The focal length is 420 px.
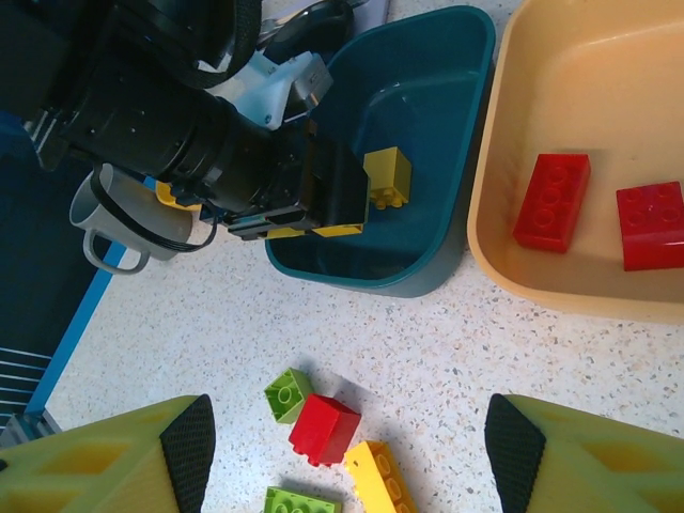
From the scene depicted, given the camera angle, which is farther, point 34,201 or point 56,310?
point 56,310

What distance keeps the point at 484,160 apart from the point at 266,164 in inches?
5.40

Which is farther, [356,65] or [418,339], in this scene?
[356,65]

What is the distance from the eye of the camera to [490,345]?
0.288m

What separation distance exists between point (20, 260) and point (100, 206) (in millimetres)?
250

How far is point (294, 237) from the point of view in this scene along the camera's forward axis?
14.82 inches

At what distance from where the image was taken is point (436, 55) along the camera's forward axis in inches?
14.65

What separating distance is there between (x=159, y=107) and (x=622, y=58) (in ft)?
1.064

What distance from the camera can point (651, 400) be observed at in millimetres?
230

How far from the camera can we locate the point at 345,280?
29.0cm

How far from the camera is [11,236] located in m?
0.576

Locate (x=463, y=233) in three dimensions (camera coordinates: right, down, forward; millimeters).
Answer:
(84, -19, 295)

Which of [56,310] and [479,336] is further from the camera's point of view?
[56,310]

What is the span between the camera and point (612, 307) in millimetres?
200

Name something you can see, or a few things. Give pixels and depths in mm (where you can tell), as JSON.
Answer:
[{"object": "grey cup", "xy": [137, 233]}, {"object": "orange tray", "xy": [502, 230], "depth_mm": 288}]

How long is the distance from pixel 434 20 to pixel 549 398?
0.993ft

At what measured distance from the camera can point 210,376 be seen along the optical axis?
1.387 feet

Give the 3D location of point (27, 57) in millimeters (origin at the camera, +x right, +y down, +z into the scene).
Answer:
(-115, -74, 150)
